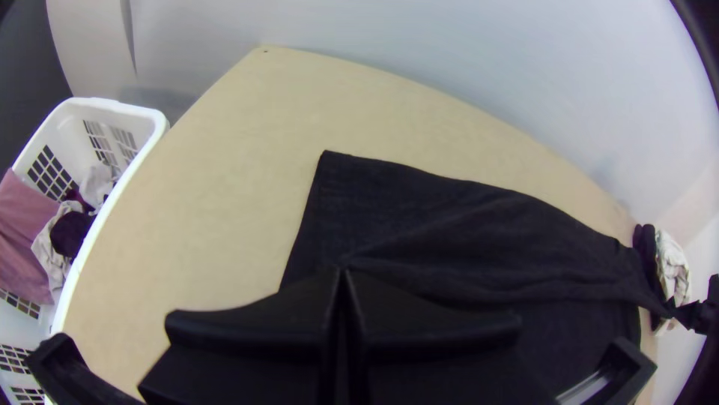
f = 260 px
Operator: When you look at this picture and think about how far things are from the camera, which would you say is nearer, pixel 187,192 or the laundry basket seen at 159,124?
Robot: Pixel 187,192
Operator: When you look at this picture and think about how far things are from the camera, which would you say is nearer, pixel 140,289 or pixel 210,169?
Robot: Pixel 140,289
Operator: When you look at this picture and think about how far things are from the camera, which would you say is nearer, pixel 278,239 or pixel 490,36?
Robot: Pixel 278,239
